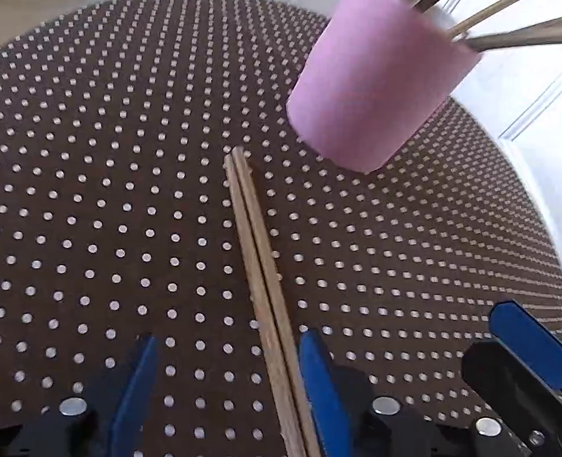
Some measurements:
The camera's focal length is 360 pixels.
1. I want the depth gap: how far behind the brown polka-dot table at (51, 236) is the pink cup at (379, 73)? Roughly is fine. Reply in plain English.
In this image, the pink cup at (379, 73) is behind the brown polka-dot table at (51, 236) by roughly 5 centimeters.
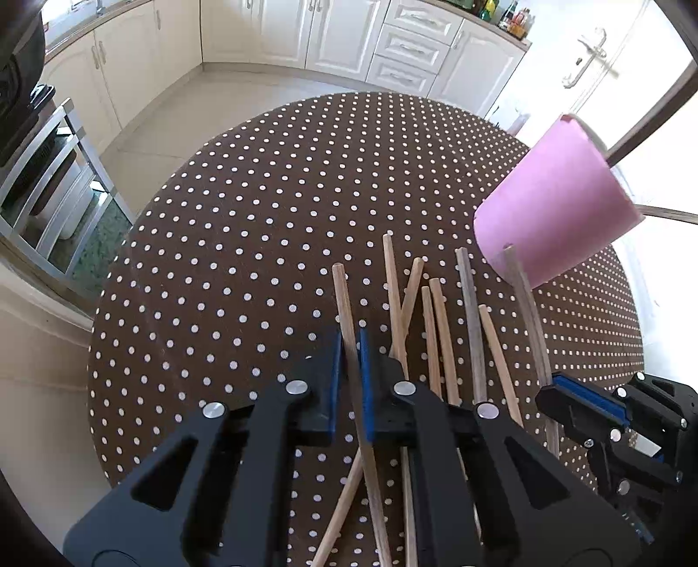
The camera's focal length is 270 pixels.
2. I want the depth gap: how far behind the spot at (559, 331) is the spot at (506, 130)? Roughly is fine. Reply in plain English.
In this image, the spot at (506, 130) is behind the spot at (559, 331) by roughly 72 centimeters.
